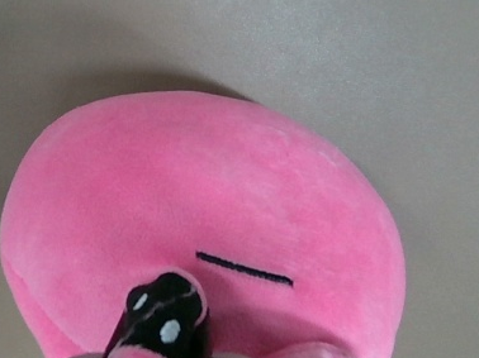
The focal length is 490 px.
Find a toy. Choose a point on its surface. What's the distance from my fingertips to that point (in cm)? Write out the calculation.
Where the fingertips would meet: pixel (164, 332), depth ≈ 16.4 cm
Toy: pixel (200, 203), depth ≈ 19.7 cm
Forward = object depth − fingertip depth = 19.7 − 16.4 = 3.3 cm
Right of the fingertips ≈ 1.2 cm
Down from the fingertips ≈ -4.0 cm
Distance = √(forward² + right² + down²) = √(3.3² + 1.2² + (-4.0)²) = 5.3 cm
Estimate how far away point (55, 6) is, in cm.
24.2
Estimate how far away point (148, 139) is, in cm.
21.1
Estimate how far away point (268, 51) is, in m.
0.253
